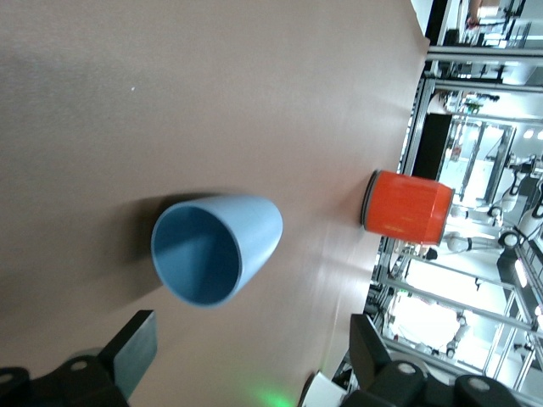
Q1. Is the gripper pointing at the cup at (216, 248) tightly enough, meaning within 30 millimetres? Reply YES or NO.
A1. NO

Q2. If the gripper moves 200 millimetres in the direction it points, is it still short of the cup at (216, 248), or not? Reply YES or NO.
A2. NO

